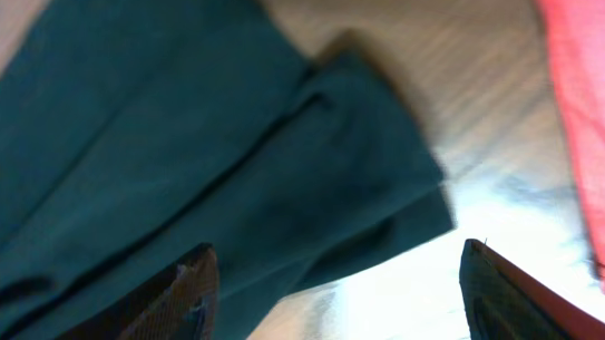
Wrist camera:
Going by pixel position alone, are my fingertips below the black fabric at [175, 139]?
Yes.

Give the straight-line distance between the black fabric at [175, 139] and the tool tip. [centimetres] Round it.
That's about 17 centimeters.

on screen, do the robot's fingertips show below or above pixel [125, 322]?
In the shot, the robot's fingertips are above pixel [125, 322].

